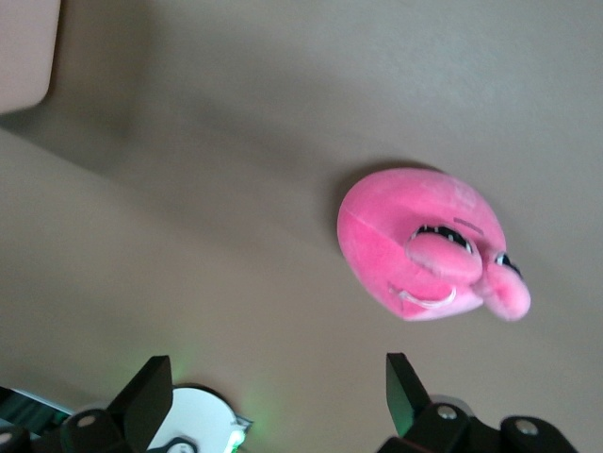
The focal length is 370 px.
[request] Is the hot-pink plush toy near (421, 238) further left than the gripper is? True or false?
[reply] false
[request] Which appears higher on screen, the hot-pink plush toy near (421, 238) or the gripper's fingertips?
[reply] The hot-pink plush toy near (421, 238) is higher in the photo.
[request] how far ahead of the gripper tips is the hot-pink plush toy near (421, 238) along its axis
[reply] It's 12.7 cm.
